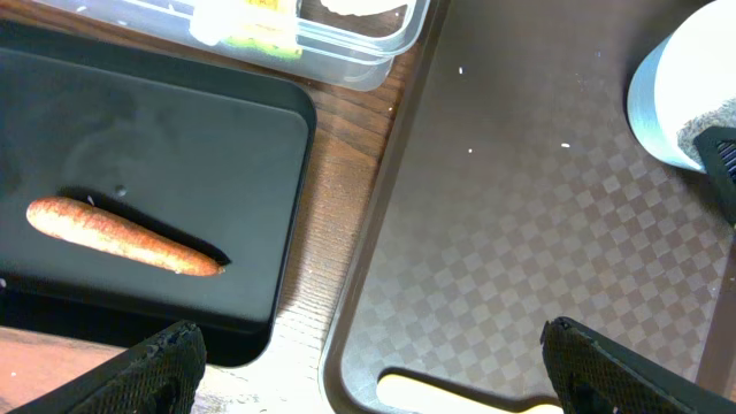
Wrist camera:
> Let me know the depth of the spot at pixel (714, 382). Tell me briefly.
The spot at pixel (714, 382) sits about 29.1 cm away.
> Q: distance between the spot at pixel (290, 278) and the spot at pixel (202, 390)? Tell me briefly.
It comes to 10.4 cm.
> From this vantage point, how far off is the spot at pixel (554, 189)? Tell me briefly.
Looks like 28.8 cm.
> What's the range from the camera to the spot at pixel (223, 184)? Tell me briefly.
Around 27.6 cm.
